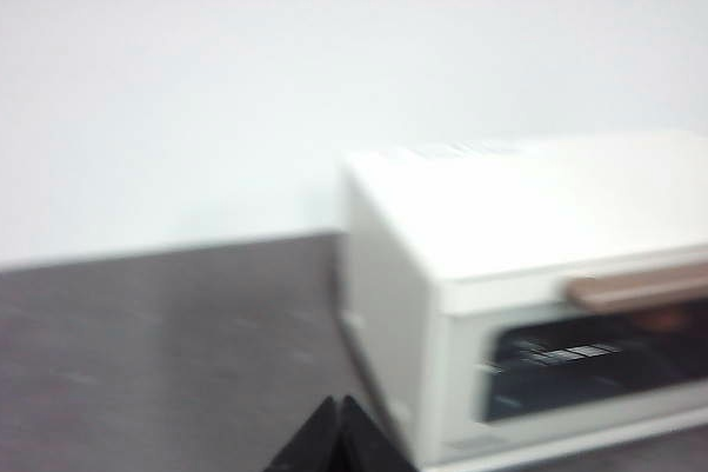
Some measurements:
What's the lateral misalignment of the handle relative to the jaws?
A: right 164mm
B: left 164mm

A

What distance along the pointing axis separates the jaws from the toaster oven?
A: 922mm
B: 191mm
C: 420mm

B

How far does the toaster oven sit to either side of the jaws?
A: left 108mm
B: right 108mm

B

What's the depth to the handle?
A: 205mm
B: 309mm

B

